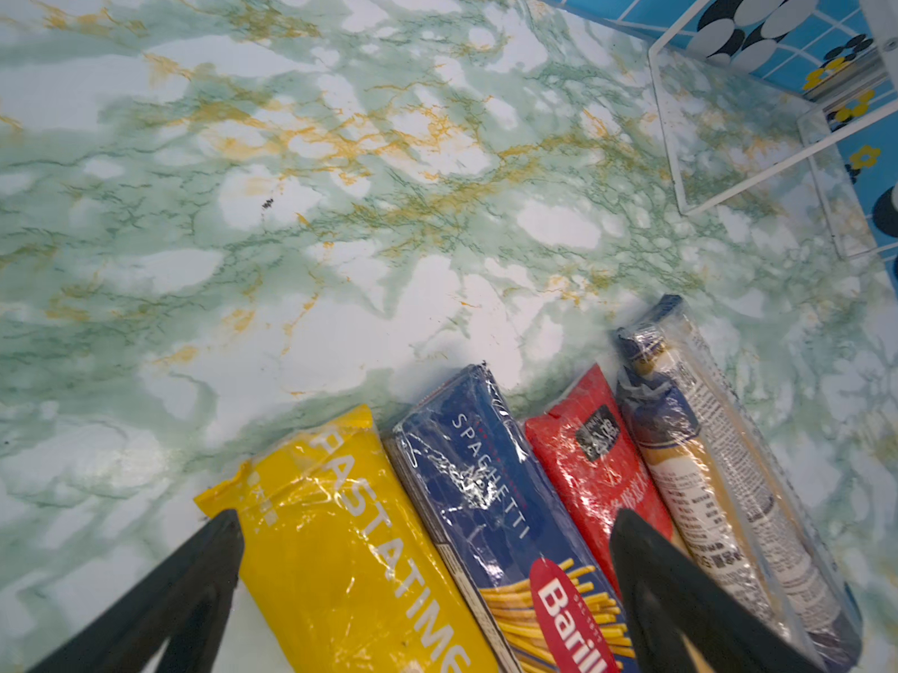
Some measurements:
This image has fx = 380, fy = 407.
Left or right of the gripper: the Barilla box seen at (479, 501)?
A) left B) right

B) right

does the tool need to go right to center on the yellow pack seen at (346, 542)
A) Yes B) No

B) No

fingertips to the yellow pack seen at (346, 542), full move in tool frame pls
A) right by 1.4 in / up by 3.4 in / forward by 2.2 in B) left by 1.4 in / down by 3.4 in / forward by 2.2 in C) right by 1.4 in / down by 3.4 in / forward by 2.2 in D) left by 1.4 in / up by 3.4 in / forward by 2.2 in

B) left by 1.4 in / down by 3.4 in / forward by 2.2 in

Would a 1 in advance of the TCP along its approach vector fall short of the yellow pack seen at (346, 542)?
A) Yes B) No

A) Yes

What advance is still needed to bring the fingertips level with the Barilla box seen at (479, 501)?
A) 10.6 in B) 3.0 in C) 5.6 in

B) 3.0 in

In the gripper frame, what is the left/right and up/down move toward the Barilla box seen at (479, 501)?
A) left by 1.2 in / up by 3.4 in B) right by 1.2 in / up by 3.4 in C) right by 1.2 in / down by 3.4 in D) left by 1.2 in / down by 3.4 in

C) right by 1.2 in / down by 3.4 in

